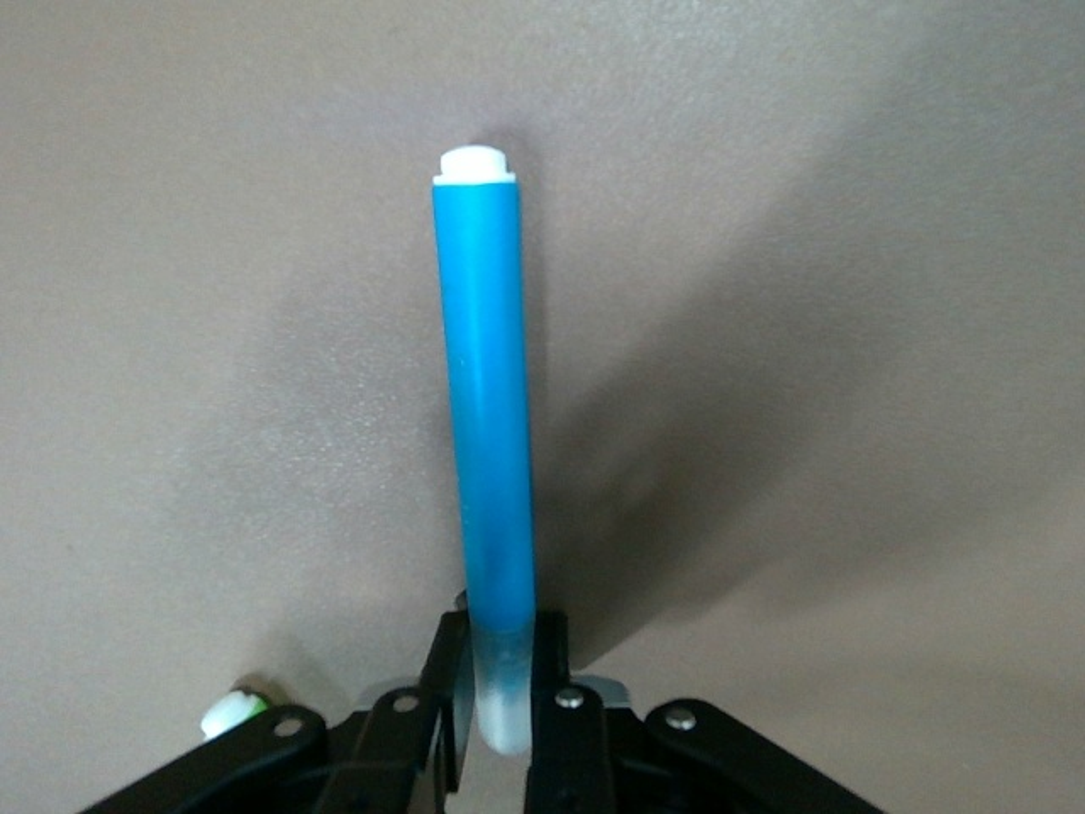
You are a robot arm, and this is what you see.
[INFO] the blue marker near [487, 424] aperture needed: 14 millimeters
